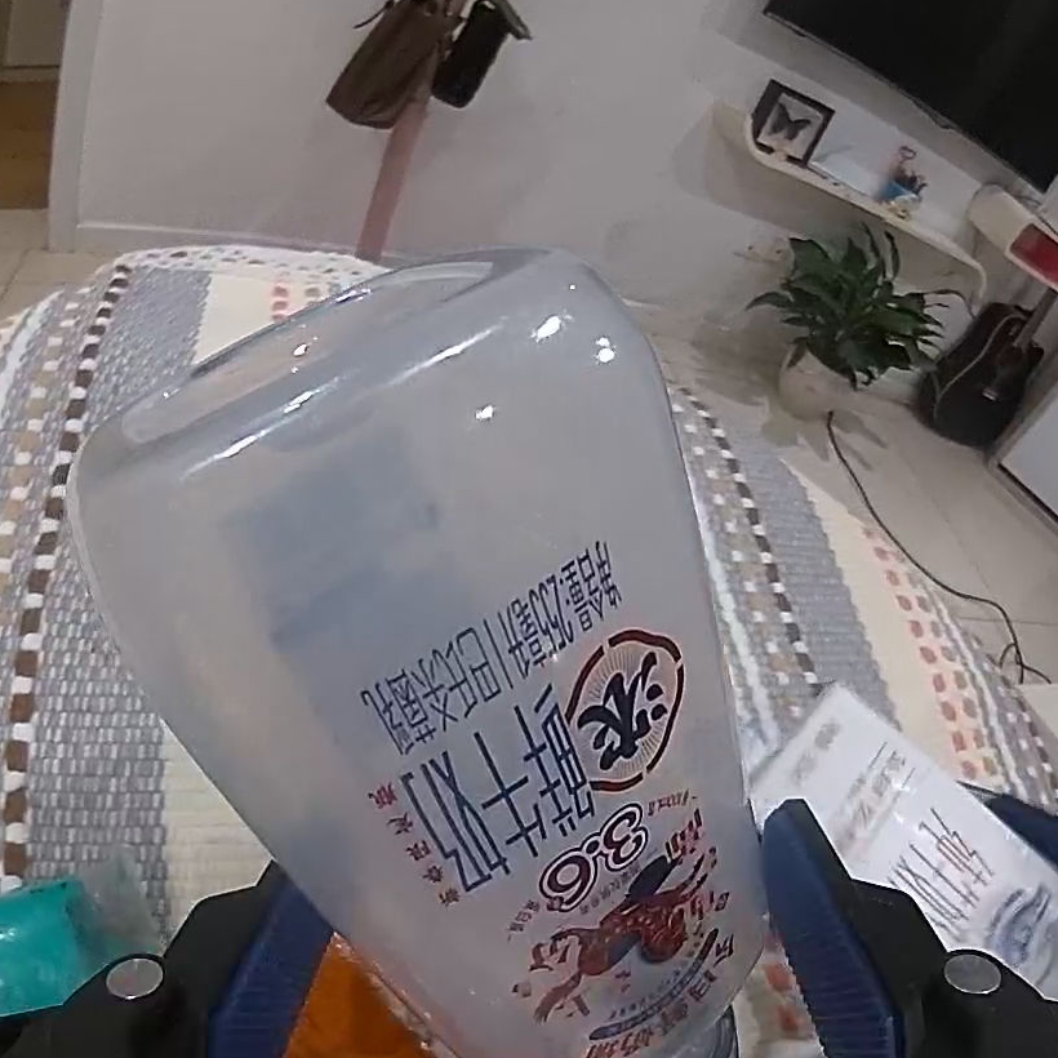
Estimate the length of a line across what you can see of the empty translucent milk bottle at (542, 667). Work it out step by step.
Real span ≈ 5.8 cm
Endpoints: (237, 813), (710, 587)
Span in pixels = √((710 − 237)² + (813 − 587)²) = 524 px
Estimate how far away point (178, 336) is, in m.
0.243
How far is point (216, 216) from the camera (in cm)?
142.1
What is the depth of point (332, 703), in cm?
7.2
